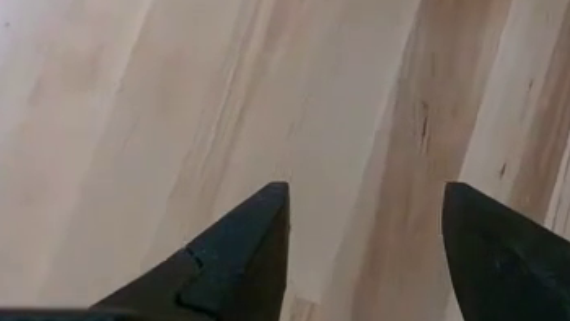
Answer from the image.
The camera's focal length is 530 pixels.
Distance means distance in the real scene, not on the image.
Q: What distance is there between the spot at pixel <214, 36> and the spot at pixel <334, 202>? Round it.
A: 11 cm
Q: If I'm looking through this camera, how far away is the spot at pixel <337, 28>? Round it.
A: 26 cm
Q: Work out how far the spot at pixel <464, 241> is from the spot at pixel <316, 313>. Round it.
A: 18 cm
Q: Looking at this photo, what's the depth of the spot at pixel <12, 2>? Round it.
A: 29 cm
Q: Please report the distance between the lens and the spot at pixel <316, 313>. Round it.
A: 26 cm
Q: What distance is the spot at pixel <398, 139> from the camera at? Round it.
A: 26 cm
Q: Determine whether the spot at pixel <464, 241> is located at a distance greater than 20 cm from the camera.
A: No
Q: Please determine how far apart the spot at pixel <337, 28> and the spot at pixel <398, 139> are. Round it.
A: 6 cm
